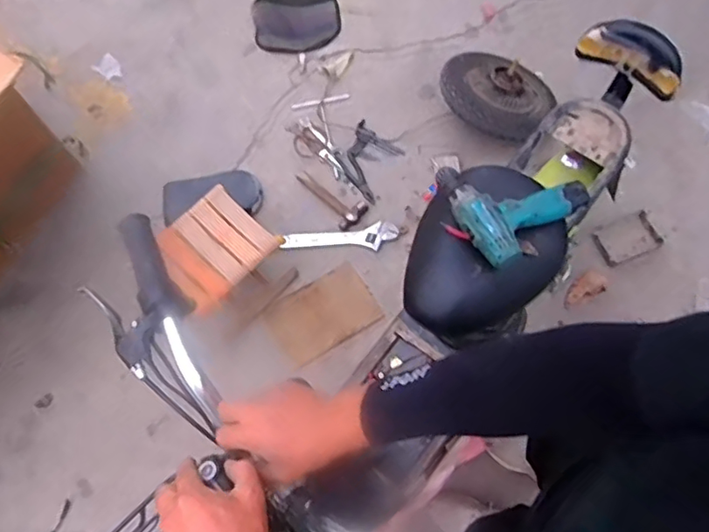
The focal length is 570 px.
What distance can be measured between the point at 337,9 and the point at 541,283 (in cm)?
143.0

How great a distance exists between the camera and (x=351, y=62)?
5.986 feet

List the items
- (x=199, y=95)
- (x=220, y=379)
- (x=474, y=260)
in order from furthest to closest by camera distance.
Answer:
(x=199, y=95), (x=220, y=379), (x=474, y=260)

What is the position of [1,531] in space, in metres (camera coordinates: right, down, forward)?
(-0.891, 0.671, 1.426)

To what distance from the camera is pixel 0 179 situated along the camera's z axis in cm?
160.8

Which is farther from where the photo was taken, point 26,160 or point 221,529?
point 26,160

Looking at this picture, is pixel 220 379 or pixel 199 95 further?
pixel 199 95

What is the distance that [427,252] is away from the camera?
0.896 metres

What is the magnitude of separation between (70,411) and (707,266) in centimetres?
173.2

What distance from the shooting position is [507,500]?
1.263 metres

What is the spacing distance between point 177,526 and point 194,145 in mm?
1436

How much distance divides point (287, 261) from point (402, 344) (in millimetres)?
495

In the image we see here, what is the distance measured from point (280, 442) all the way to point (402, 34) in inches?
66.45

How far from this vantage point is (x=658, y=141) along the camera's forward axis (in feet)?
5.703

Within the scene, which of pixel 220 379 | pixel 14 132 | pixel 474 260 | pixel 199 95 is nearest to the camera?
pixel 474 260

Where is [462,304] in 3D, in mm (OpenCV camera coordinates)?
(171, 60, 888)

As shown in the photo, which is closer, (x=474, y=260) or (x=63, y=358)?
(x=474, y=260)

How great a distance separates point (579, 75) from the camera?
1.819 metres

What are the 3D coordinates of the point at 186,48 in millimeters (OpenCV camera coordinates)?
(-540, -699, 1895)

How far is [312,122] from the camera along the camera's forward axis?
5.788 feet

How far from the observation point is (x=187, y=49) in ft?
6.204

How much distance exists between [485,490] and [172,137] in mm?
1324

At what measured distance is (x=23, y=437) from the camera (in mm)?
1512
